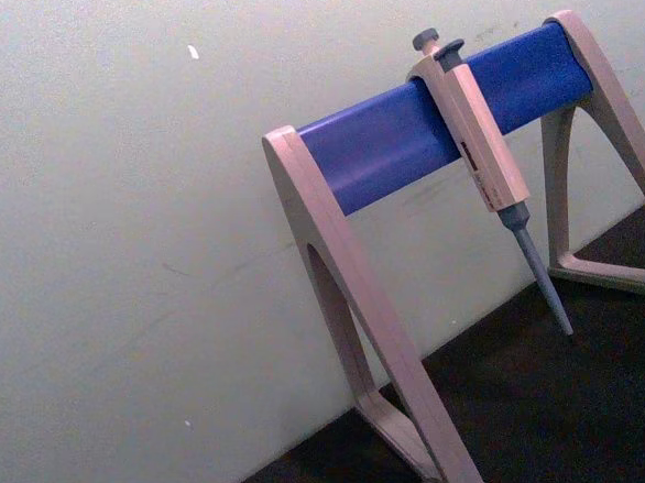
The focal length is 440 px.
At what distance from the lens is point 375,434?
0.315 meters

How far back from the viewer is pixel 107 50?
0.316m

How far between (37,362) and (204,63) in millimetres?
265

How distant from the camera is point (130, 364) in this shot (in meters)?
0.357

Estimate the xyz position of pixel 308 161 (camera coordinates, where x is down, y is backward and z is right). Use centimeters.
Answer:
(-3.2, -17.4, -0.5)

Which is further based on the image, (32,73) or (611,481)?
(32,73)

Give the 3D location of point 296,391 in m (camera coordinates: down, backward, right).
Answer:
(0.138, -0.404, -0.024)

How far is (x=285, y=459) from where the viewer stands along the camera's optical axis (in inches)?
12.79

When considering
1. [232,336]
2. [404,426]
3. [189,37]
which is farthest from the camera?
[232,336]

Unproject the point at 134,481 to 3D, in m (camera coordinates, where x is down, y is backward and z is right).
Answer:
(0.204, -0.371, -0.159)

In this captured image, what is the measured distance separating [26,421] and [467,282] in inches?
15.85

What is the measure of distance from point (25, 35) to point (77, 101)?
2.04 inches

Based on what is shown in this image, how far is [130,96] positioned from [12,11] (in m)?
0.088

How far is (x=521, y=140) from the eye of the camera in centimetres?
44.4

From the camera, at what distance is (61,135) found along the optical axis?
1.037 feet

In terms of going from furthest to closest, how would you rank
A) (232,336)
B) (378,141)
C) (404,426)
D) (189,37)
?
1. (232,336)
2. (189,37)
3. (404,426)
4. (378,141)

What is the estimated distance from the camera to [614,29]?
18.18 inches

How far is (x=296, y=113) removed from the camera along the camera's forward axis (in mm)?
367

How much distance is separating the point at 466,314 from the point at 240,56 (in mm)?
324

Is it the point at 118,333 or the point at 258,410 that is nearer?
the point at 118,333

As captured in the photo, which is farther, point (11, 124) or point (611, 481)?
point (11, 124)

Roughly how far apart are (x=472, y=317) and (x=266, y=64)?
31.4 centimetres

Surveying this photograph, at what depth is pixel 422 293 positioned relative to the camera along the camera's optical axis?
42.8cm
